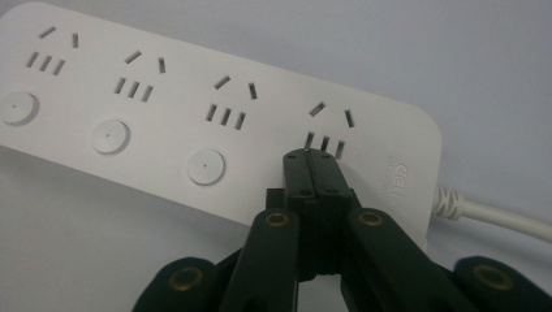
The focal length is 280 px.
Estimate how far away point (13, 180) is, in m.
0.14
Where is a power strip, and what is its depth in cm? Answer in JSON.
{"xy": [167, 116], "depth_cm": 11.6}
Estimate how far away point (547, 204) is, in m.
0.14
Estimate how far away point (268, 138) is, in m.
0.11
